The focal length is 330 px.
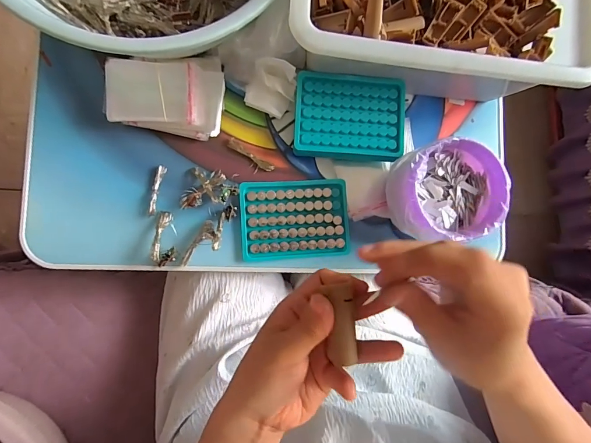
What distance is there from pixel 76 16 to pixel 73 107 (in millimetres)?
94

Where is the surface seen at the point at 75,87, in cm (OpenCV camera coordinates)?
(-25.5, -15.5, 38.7)

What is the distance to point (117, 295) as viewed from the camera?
468 millimetres

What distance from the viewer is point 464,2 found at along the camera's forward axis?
0.35 meters

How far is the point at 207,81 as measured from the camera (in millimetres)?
375

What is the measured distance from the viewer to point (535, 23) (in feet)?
1.20

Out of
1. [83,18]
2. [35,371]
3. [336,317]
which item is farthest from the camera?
[35,371]

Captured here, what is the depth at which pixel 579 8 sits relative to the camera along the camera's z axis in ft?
1.15

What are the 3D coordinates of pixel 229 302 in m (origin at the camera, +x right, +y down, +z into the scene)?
(-0.079, 0.098, 0.404)

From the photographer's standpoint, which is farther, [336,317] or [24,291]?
[24,291]

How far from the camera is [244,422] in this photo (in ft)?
0.71

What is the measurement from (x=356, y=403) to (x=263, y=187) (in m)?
0.26

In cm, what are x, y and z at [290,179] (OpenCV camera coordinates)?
(-0.6, -5.2, 41.7)

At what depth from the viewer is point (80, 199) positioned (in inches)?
15.13

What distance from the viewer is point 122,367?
0.44m

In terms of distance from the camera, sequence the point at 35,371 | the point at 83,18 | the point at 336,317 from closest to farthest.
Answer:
1. the point at 336,317
2. the point at 83,18
3. the point at 35,371

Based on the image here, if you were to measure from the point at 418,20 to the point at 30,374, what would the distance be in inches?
24.28

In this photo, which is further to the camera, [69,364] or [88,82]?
[69,364]

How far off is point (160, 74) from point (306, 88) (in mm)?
162

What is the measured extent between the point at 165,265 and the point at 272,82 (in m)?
0.25

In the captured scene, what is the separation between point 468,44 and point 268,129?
0.23 meters

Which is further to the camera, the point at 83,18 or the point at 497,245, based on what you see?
the point at 497,245

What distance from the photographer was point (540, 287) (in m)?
0.57
